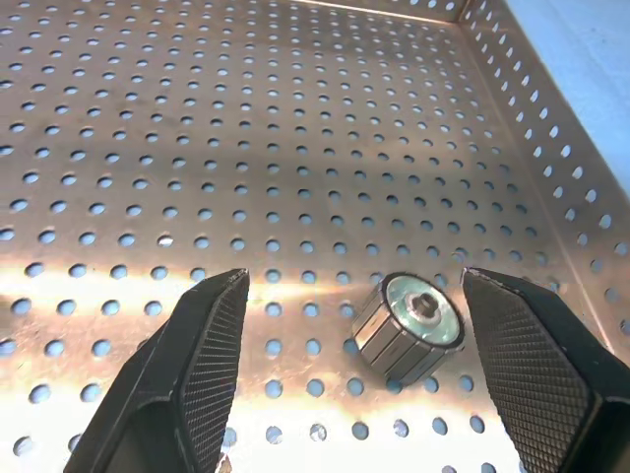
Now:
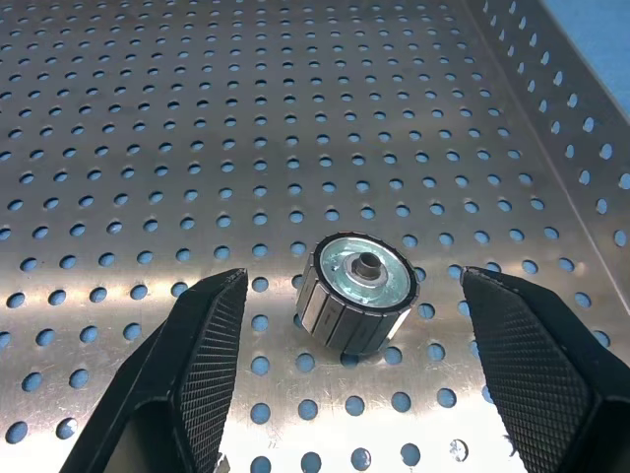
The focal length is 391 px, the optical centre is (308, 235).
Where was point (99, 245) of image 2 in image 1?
[111, 250]
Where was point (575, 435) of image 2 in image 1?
on the gripper
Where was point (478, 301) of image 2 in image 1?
on the gripper
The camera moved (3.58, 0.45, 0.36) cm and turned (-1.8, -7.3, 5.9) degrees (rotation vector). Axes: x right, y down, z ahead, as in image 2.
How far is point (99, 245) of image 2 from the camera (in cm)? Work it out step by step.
In image 1: (111, 250)
Lens distortion: small
With the camera's turn undone = (111, 250) rotated by (1.8, 7.3, -5.9) degrees = (172, 254)
Shift in x = 172 - 99 = 73 px
Pixels from centre = 172 - 308 = -136 px
Depth = (focal length × move right - pixels from centre × move ahead) / shift = (391 × 3.58 - (-136) × 0.36) / 73 = (1399.78 - (-48.96)) / 73 = 1448.74 / 73 = 19.8 cm
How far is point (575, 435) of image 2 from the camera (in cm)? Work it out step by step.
In image 1: it moves with the camera, so can't triangulate
Depth by eye ≈ 6.1 cm
